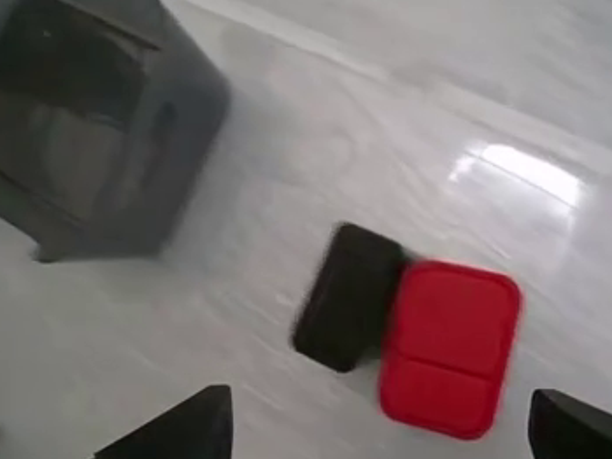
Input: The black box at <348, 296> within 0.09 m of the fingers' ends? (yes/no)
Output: No
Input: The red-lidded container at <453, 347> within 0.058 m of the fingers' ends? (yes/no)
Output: No
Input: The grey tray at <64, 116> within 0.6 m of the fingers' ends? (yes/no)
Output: Yes
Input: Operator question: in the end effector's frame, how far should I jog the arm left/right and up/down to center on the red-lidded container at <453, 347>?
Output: 0.035 m right / 0.034 m down
